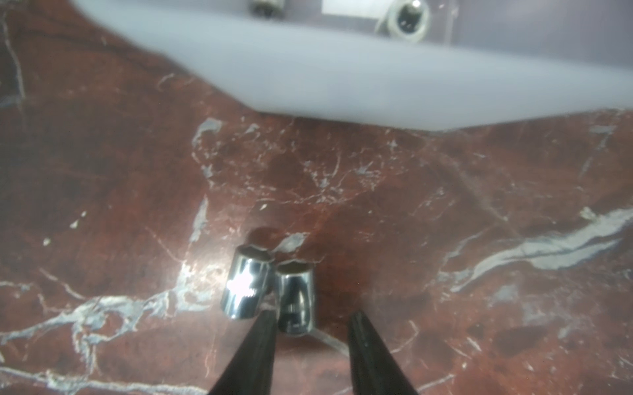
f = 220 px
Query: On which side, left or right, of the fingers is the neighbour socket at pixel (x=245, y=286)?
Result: left
